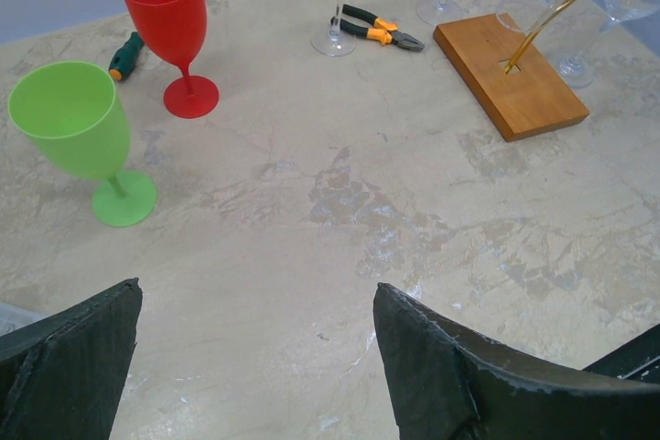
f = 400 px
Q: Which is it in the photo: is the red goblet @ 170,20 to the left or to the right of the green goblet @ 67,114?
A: right
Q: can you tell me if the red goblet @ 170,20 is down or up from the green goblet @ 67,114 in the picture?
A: up
